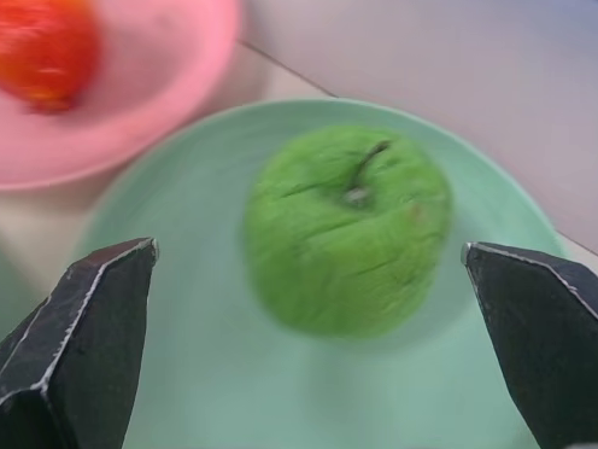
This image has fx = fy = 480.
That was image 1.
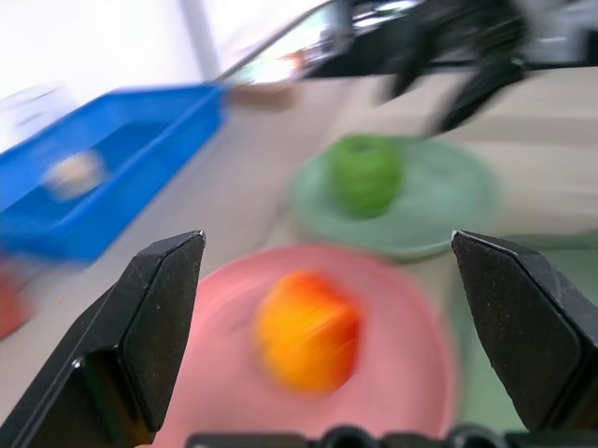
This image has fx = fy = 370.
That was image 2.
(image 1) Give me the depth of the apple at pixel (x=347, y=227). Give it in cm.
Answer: About 14.6 cm.
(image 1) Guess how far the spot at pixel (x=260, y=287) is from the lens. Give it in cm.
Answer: Approximately 16.2 cm.
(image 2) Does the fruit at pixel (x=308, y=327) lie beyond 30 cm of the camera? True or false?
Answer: false
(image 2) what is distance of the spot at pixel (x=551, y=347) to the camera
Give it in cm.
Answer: I'd estimate 6.3 cm.
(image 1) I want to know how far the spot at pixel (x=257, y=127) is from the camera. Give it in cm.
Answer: Roughly 21.9 cm from the viewpoint.
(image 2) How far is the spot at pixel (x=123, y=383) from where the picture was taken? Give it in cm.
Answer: 6.1 cm or so.
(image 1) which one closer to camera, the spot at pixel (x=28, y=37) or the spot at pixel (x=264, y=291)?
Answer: The spot at pixel (x=264, y=291) is in front.
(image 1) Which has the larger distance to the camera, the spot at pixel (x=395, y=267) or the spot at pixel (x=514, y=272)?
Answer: My answer is the spot at pixel (x=395, y=267).
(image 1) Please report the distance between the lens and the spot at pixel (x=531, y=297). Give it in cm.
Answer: About 8.3 cm.
